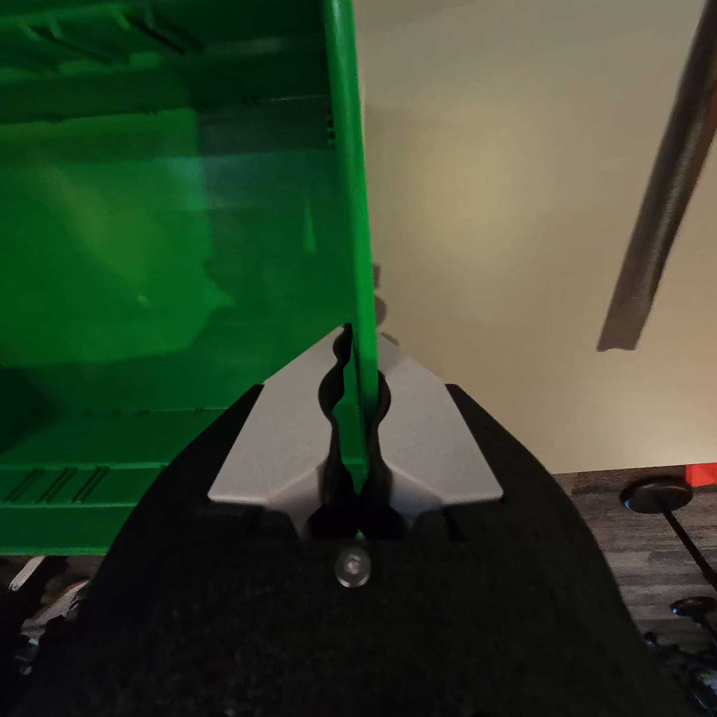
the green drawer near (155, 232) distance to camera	0.171 m
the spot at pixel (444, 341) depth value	0.203 m
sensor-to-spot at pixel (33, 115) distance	0.139 m
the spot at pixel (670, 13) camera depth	0.117 m
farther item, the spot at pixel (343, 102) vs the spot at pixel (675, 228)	The spot at pixel (675, 228)
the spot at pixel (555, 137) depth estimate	0.140 m
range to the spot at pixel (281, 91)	0.130 m
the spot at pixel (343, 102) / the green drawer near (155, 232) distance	0.152 m
